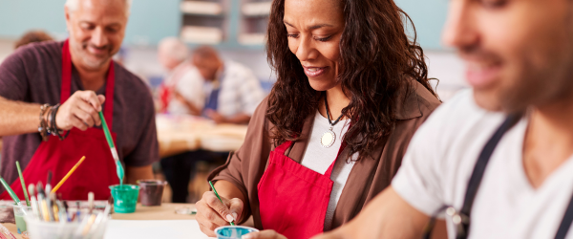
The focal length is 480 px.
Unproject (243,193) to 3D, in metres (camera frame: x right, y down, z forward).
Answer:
(-0.15, 0.25, 1.62)

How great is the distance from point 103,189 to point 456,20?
155 cm

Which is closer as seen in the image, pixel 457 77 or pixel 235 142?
pixel 235 142

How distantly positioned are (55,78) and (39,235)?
1189 millimetres

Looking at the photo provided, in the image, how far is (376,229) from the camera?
0.97m

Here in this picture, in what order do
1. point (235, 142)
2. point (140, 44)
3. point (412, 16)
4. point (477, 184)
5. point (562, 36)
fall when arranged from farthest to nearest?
point (140, 44)
point (412, 16)
point (235, 142)
point (477, 184)
point (562, 36)

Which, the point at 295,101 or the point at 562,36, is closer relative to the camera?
the point at 562,36

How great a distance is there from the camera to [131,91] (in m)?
2.05

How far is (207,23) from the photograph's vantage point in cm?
664

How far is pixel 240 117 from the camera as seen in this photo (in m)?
4.67

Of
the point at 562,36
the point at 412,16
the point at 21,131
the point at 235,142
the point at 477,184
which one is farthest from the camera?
the point at 412,16

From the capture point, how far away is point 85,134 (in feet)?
6.00

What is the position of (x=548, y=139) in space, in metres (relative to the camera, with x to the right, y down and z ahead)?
(0.43, 0.03, 0.78)

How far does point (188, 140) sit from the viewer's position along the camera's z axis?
12.5 feet

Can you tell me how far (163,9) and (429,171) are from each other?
5.73m

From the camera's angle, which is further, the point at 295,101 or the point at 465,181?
the point at 295,101

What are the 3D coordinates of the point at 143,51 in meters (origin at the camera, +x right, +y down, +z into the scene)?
(-1.96, -0.94, 6.59)

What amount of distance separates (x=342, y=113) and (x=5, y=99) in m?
1.23

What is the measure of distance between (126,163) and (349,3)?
4.08 ft

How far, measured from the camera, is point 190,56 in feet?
21.3

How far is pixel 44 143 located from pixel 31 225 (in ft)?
3.24

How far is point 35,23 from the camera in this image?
554 centimetres

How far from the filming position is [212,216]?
1.35 metres
